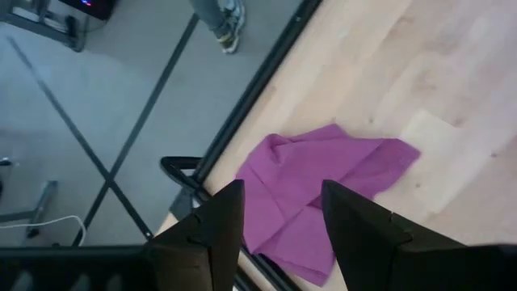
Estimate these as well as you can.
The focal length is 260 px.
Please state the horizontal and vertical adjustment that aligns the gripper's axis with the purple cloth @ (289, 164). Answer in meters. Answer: right: 0.030 m / down: 0.094 m
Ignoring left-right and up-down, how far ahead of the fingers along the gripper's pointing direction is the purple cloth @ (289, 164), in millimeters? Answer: about 246 mm
